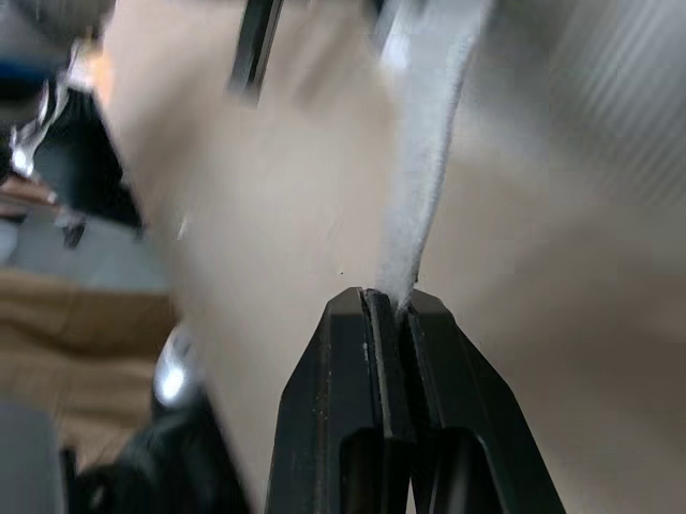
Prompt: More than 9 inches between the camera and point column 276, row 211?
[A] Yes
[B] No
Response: [B] No

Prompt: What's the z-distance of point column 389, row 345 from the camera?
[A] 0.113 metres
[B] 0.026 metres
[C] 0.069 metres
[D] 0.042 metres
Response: [C] 0.069 metres

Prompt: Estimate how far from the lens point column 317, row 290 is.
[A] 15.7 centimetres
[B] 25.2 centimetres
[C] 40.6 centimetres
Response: [A] 15.7 centimetres

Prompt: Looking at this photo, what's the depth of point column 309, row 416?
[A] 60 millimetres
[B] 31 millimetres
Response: [A] 60 millimetres

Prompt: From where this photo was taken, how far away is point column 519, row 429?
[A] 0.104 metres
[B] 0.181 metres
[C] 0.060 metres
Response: [C] 0.060 metres

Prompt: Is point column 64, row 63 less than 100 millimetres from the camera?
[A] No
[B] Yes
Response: [A] No

